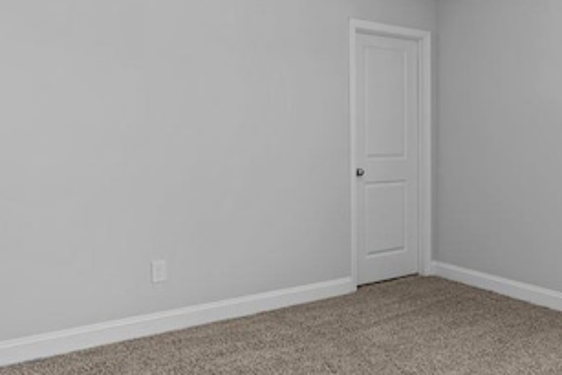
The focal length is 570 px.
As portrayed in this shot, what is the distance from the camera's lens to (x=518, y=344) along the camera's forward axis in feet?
10.3

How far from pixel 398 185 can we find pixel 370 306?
116 cm

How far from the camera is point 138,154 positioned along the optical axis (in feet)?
11.9

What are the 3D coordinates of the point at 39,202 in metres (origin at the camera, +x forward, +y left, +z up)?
(3.38, 1.26, -0.06)

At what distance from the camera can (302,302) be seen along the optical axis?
423 cm

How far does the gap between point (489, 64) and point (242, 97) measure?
1924 mm

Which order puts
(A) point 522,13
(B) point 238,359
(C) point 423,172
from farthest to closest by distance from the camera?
(C) point 423,172 > (A) point 522,13 > (B) point 238,359

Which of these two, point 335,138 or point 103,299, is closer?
point 103,299

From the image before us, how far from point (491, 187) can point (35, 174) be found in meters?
3.07

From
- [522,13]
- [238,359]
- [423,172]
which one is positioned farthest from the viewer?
[423,172]

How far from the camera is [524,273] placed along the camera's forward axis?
13.2 ft

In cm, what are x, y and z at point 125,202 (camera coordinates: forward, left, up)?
(362, 89, -7)

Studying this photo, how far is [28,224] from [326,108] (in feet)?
6.70

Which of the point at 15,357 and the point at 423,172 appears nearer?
the point at 15,357

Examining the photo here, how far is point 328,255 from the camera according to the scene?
14.3ft

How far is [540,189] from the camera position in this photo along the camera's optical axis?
3852 mm

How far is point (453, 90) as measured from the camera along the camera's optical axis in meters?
4.60

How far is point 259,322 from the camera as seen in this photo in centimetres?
383

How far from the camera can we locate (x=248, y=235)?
403 centimetres

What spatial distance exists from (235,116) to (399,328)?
1.75m

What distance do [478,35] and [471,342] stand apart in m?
2.41

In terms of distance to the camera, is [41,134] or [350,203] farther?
[350,203]

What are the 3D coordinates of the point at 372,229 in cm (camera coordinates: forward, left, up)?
(468, -77, -34)
